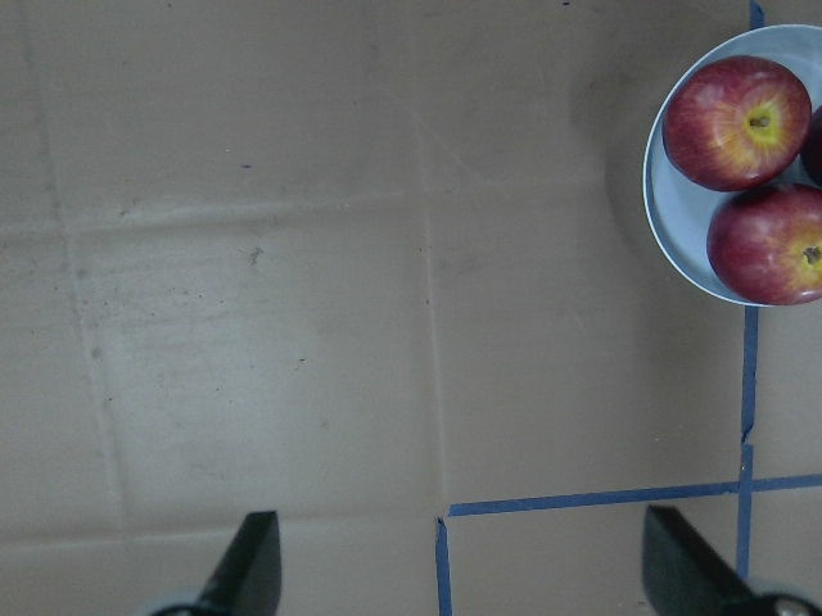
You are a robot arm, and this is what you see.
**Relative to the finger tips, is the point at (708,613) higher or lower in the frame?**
In the frame, the point at (708,613) appears lower than the finger tips.

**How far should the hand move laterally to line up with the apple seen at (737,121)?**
It's 0.170 metres right.

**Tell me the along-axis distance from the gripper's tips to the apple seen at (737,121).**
0.194 metres or so.

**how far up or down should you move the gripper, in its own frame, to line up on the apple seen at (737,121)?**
Looks like 0.146 metres up.

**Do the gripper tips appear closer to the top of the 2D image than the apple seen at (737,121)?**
No.

